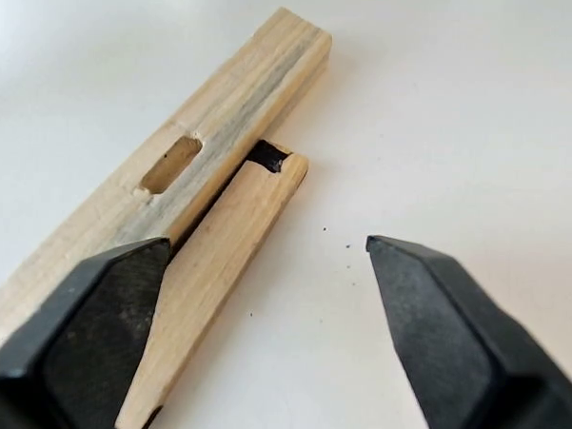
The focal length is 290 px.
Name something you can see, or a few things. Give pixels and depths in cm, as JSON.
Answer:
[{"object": "short crossbar", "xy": [219, 240], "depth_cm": 12.3}]

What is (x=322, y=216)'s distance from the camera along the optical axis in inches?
5.54

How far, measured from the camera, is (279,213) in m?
0.136

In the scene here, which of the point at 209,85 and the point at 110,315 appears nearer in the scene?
the point at 110,315

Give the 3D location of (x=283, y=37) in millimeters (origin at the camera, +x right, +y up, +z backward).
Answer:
(-2, 94, -158)

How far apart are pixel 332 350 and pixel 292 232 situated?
0.054 metres

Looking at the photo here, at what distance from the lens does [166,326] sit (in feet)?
0.349

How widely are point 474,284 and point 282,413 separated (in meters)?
0.084

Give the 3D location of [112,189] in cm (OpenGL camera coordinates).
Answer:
(-7.2, 1.0, -11.9)

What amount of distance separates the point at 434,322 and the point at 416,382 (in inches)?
0.71

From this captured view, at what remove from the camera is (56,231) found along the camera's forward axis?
0.112 metres

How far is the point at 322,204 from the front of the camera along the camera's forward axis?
0.143 metres

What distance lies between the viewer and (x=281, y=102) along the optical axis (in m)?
0.146

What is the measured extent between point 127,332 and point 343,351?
3.19 inches

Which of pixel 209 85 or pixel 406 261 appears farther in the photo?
pixel 209 85

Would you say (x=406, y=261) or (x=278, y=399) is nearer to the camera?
(x=406, y=261)

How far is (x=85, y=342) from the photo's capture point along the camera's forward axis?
0.056 meters

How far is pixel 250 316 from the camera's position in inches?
4.73
